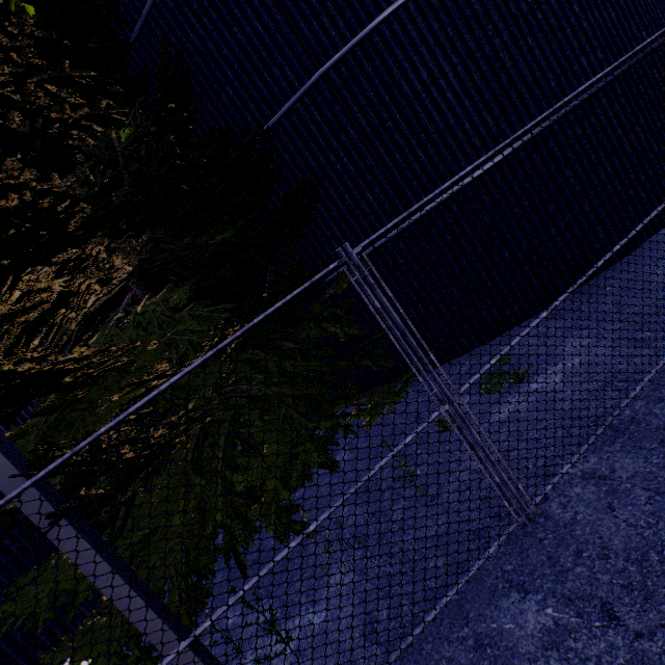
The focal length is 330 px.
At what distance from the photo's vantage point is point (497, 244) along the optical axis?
21.0 ft

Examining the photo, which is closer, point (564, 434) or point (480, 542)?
point (480, 542)

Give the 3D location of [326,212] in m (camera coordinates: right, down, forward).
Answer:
(-0.12, -2.46, 6.80)

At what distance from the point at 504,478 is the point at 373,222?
200 inches

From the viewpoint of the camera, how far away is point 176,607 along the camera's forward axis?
358 cm

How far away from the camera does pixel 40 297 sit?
12.5 feet

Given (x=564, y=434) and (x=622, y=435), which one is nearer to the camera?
(x=622, y=435)

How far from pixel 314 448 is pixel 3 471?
2739mm

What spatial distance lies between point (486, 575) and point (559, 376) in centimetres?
293

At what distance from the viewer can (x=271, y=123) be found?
21.1 feet

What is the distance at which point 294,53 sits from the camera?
6008 millimetres

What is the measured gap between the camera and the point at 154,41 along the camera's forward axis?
6605mm

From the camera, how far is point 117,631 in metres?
3.45

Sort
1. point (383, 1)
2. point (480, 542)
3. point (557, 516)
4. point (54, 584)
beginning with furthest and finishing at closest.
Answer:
point (383, 1) > point (54, 584) > point (480, 542) > point (557, 516)

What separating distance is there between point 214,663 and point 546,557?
3183 millimetres

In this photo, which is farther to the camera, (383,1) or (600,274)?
(600,274)

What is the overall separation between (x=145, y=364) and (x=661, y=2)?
39.0ft

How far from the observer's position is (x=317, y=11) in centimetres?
579

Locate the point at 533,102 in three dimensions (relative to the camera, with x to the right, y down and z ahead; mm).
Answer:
(3597, -4118, 5949)

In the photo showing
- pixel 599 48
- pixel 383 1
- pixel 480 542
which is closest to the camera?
pixel 480 542

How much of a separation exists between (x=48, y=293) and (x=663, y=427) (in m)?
6.68

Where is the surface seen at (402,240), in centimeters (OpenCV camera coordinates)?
(140, -184, 664)

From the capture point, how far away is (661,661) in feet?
6.60
